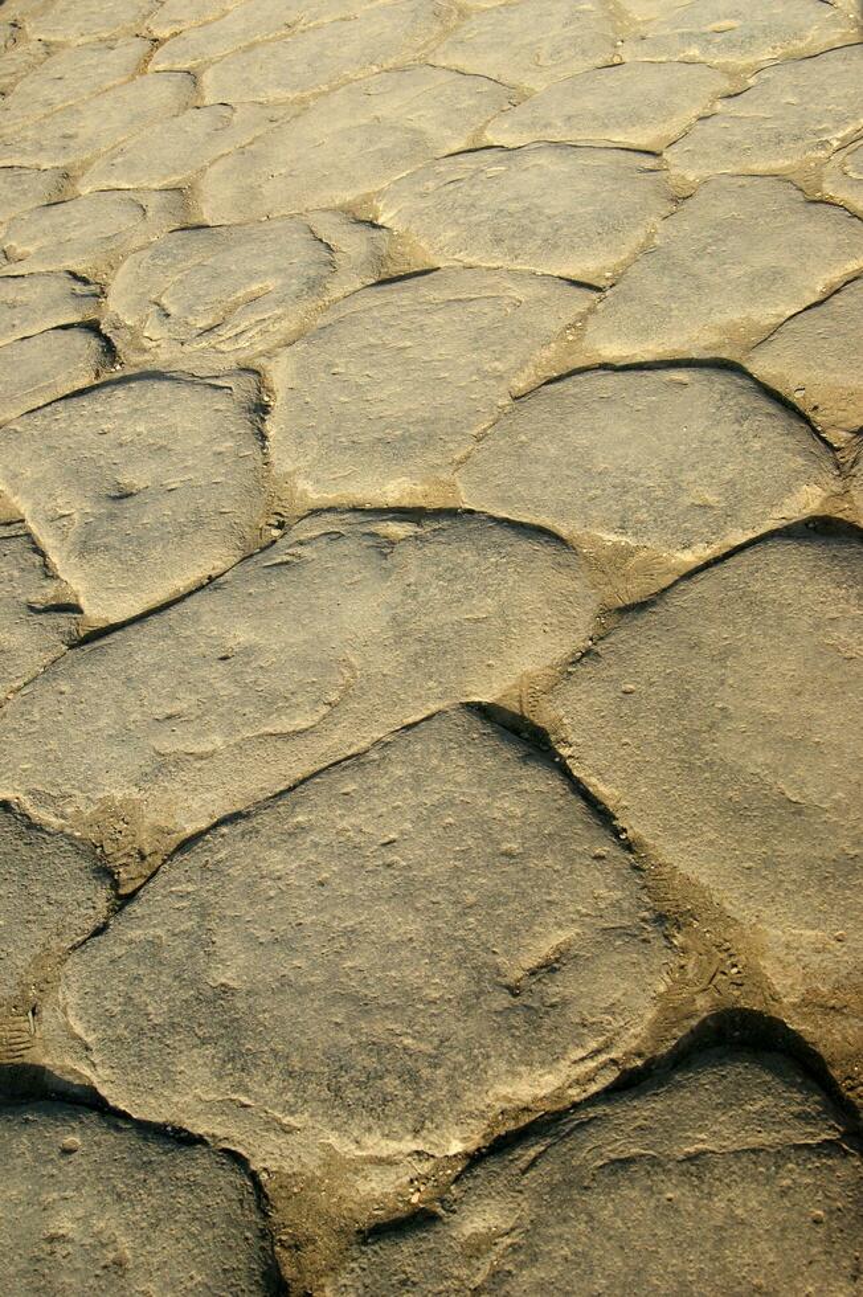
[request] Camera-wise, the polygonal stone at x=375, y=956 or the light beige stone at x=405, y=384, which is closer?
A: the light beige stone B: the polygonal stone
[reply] B: the polygonal stone
